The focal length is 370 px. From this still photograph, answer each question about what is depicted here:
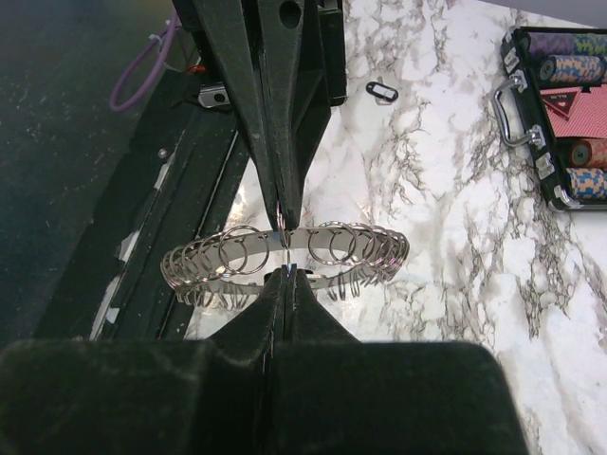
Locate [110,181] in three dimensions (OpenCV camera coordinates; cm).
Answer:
(-24.2, -6.0, 45.8)

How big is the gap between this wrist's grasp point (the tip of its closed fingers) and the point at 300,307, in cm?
4.6

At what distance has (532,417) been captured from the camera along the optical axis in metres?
0.390

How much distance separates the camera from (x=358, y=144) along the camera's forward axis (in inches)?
19.79

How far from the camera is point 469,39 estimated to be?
59.1cm

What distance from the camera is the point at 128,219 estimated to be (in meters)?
0.442

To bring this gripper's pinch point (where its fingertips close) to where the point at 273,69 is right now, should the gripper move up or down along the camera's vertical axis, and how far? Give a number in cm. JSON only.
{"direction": "up", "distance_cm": 8.1}

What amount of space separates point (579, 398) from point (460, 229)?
22.1cm

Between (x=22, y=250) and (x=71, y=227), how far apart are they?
5.7 cm

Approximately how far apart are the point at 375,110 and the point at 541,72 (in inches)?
10.17

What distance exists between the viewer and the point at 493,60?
57.7cm

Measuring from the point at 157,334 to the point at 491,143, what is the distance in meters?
0.495

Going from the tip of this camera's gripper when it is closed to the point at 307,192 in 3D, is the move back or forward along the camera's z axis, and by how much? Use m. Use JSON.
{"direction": "forward", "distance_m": 0.323}

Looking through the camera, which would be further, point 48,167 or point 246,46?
point 48,167

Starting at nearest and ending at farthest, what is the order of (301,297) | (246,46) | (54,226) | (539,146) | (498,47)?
(301,297), (246,46), (54,226), (539,146), (498,47)

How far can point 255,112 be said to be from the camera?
0.147 metres

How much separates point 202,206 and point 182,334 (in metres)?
0.153

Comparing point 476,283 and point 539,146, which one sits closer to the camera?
point 476,283

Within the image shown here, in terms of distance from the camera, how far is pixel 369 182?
482mm

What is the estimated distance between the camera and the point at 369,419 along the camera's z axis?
0.099 feet

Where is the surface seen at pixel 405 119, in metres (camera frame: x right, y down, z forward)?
(0.140, -0.154, 0.523)

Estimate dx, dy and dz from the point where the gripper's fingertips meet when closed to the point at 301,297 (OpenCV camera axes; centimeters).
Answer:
(0.5, 0.1, -3.7)

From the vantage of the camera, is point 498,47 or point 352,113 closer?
point 352,113

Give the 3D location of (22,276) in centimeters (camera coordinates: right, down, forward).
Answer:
(-31.6, 5.2, 41.0)

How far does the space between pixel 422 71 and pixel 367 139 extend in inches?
6.19

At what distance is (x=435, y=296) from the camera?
432mm

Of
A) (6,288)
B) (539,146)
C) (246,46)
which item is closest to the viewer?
(246,46)
